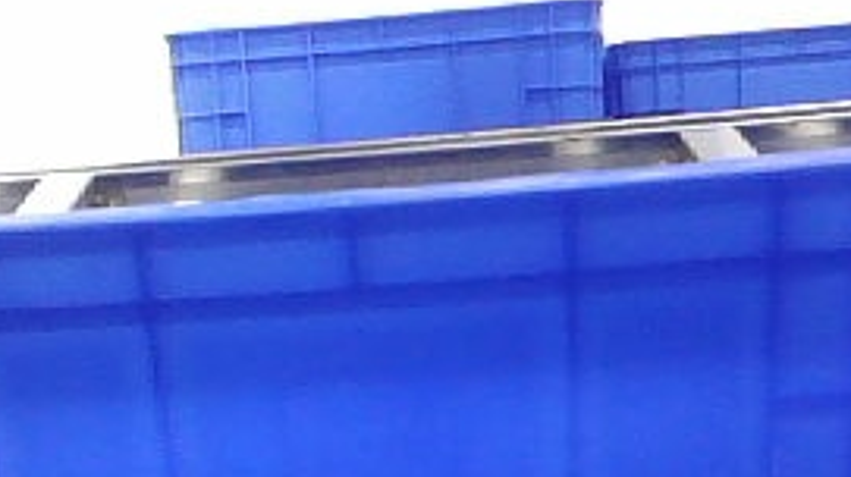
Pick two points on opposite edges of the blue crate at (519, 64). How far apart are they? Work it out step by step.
Actual span ≈ 42.5 cm
Edges: (177, 94), (602, 58)
Apparent span = √((602 - 177)² + (94 - 58)²) = 427 px
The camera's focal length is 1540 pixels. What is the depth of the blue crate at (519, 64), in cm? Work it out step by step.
Depth = focal length · actual span / apparent span = 1540 · 42.5 / 427 = 153.3 cm
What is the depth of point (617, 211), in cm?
49.4
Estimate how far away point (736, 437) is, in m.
0.52
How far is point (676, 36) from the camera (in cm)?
186.2
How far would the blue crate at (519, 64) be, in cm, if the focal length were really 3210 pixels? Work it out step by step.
Depth = focal length · actual span / apparent span = 3210 · 42.5 / 427 = 319.5 cm
